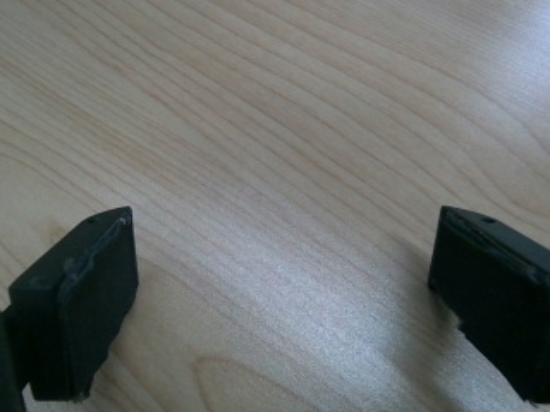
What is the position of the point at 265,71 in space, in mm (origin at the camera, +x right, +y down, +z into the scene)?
(-4, -52, 143)

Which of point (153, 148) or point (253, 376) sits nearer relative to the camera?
point (253, 376)

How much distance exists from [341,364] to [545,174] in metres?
0.09

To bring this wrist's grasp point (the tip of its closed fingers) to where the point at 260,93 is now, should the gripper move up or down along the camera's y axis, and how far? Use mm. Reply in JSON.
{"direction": "up", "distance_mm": 48}

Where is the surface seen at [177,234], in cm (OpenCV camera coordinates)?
(-2.9, 0.8, 10.9)

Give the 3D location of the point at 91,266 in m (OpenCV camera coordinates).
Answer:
(-0.034, 0.011, 0.067)

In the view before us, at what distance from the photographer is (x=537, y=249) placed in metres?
0.07

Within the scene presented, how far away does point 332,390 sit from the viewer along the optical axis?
9.1cm

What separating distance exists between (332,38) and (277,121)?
0.163ft

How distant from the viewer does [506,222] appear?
0.12 metres

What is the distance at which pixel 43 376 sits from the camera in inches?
2.40

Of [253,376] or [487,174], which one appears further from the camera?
[487,174]

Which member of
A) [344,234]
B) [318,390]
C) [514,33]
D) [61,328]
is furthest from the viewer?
[514,33]

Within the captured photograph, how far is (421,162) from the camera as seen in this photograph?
12.5 centimetres

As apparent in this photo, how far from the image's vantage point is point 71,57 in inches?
5.61

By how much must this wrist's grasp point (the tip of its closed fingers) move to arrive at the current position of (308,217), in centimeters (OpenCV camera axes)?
(0.9, -0.3, 0.1)

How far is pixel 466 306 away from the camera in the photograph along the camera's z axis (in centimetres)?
7.8

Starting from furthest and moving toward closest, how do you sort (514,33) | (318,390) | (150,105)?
1. (514,33)
2. (150,105)
3. (318,390)

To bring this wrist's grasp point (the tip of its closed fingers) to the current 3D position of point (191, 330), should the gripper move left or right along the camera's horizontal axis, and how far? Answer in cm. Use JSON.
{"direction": "left", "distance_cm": 2.3}

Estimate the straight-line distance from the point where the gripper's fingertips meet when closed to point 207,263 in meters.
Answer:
0.02

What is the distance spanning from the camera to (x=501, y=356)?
7.0 cm

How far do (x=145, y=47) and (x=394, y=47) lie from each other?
0.327ft

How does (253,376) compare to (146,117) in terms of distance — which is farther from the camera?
(146,117)

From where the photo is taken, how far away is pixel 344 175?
0.398ft

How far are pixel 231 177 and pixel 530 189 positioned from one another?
0.309ft

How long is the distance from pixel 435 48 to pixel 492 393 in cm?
12.4

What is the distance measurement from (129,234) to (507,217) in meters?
0.11
